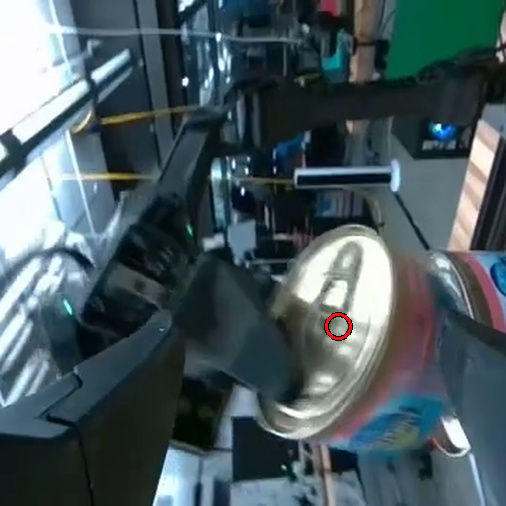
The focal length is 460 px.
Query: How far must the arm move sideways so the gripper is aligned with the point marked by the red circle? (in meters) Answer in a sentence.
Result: Compared with the fingertips, the point marked by the red circle sits off to the side by 0.016 metres to the right.
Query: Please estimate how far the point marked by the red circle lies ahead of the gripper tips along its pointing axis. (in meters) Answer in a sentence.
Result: Projected onto the approach axis, the distance from the fingertips to the point marked by the red circle comes to 0.057 metres.
